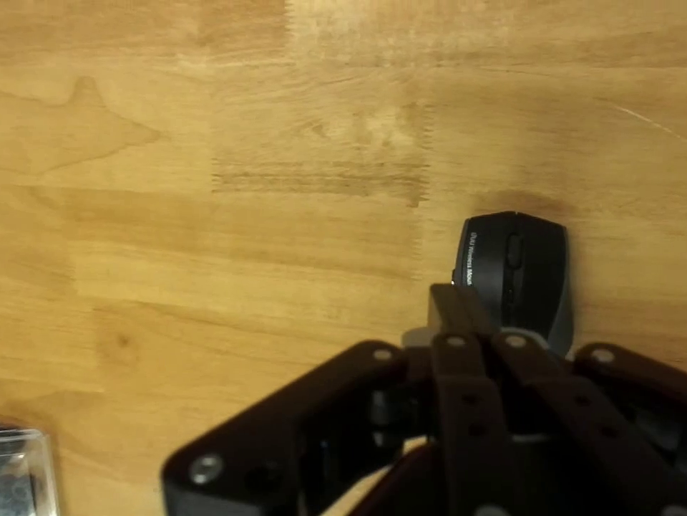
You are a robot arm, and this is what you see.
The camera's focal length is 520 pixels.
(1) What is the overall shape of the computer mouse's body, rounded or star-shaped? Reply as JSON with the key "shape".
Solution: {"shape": "rounded"}
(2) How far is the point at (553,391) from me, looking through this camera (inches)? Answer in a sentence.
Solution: The scene depth at the point at (553,391) is 3.9 in.
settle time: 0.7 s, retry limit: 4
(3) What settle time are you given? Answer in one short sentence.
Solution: The settle time is 0.7 s.
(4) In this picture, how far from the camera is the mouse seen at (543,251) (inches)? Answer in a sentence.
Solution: The range from the camera to the mouse seen at (543,251) is 10.7 in.
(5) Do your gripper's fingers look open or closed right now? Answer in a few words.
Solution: They look closed.
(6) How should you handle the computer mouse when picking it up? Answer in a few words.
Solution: Grip its sides gently.
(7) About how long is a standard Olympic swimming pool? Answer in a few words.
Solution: 50 metres long
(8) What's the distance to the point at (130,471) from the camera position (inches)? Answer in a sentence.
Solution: In this image, the depth of the point at (130,471) is roughly 16.4 in.
